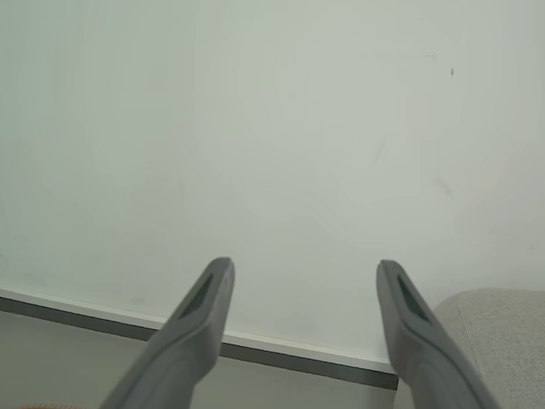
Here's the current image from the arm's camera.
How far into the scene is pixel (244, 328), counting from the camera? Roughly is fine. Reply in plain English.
About 73 cm from the camera.
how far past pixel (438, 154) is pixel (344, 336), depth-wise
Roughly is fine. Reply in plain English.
Estimated 14 cm.
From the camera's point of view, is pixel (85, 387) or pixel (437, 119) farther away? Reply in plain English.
The farther one is pixel (85, 387).
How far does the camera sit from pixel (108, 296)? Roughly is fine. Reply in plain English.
Depth: 79 cm.
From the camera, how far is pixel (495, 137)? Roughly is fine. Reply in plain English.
About 50 cm.
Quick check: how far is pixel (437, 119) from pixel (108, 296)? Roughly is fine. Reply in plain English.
73 cm
